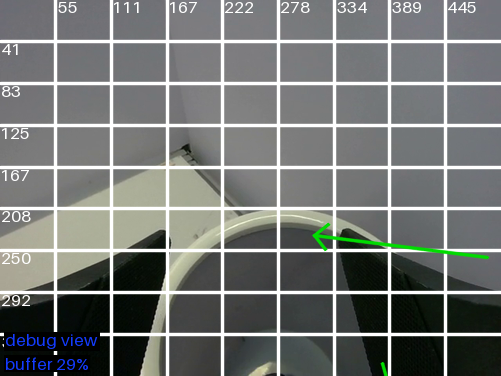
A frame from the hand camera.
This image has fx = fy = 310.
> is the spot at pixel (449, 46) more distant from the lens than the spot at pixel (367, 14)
No.
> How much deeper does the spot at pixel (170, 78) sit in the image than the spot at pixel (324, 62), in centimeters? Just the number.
33.6
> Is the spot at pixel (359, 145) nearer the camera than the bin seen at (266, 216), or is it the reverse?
bin seen at (266, 216)
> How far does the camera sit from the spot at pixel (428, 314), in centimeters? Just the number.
7.4
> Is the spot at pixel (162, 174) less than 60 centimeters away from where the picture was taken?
No.
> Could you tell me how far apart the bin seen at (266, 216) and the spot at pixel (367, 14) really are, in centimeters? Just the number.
23.4
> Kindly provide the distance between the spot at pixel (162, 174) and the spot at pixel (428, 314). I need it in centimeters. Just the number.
75.6
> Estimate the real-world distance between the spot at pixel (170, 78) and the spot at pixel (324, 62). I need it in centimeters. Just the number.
45.5
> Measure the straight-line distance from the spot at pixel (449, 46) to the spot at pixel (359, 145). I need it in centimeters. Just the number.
14.8
